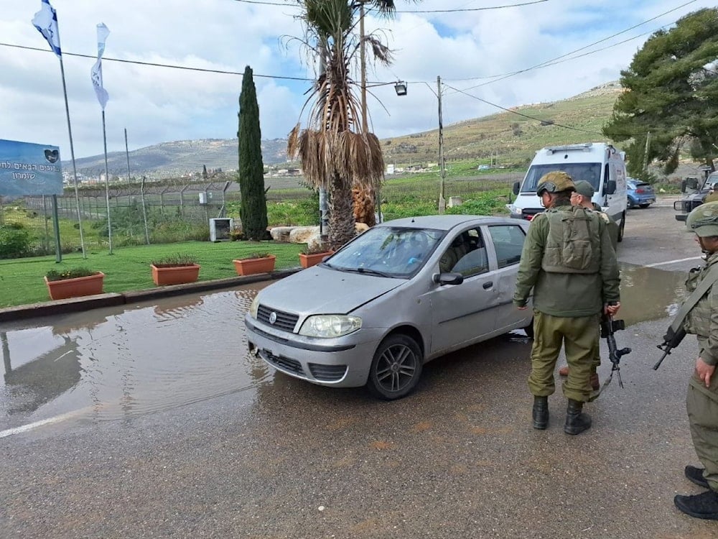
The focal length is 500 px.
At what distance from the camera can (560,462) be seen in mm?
3285

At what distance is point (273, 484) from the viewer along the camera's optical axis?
311 cm

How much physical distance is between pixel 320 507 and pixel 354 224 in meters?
8.74

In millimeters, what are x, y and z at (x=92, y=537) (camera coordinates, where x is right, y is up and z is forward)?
(-1426, -1430, 2664)

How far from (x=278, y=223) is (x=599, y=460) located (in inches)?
746

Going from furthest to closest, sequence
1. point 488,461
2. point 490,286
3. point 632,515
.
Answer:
1. point 490,286
2. point 488,461
3. point 632,515

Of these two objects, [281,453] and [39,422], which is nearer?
[281,453]

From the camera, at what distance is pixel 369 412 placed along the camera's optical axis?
4070mm

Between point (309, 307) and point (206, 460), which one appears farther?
point (309, 307)

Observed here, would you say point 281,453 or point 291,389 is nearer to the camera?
point 281,453

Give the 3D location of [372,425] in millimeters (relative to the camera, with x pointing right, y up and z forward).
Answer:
(103, -1205, 3846)

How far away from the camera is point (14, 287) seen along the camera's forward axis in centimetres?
884

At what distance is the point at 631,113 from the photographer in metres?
34.9

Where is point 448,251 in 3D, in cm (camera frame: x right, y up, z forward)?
(86, 17, 482)

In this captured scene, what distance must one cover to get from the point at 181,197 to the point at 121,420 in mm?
17166

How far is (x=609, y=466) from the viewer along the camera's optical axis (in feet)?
10.6

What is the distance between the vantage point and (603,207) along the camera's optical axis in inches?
452

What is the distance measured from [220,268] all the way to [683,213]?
521 inches

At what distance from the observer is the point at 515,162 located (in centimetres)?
7200

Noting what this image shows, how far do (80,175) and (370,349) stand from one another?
135 ft

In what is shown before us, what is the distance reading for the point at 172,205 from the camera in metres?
20.1

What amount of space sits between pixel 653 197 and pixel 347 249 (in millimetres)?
24800

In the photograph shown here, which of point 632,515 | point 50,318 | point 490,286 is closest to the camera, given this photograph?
point 632,515
